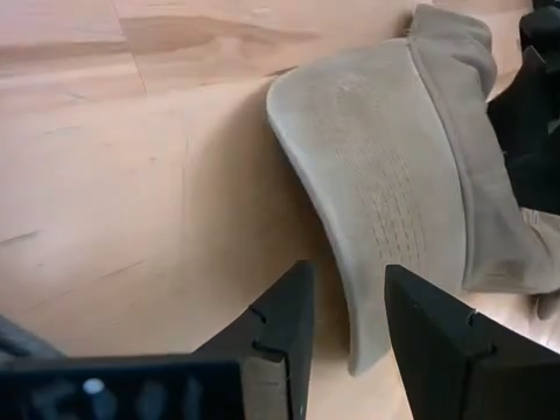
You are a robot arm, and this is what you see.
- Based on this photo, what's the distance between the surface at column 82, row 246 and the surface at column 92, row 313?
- 2.1 cm
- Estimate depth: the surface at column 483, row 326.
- 6.6 cm
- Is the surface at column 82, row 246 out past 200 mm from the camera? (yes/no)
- no
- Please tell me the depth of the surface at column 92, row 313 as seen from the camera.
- 12.1 cm
